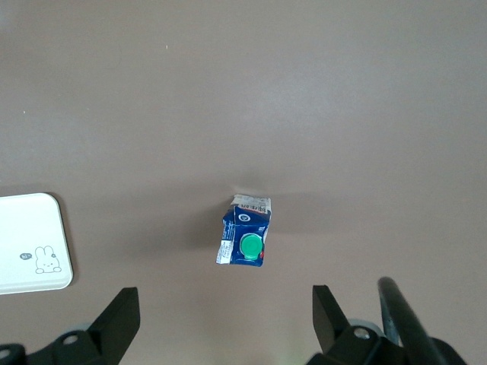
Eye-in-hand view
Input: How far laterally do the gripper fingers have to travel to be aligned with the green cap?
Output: right by 2.2 cm
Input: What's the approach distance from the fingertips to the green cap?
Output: approx. 25.1 cm
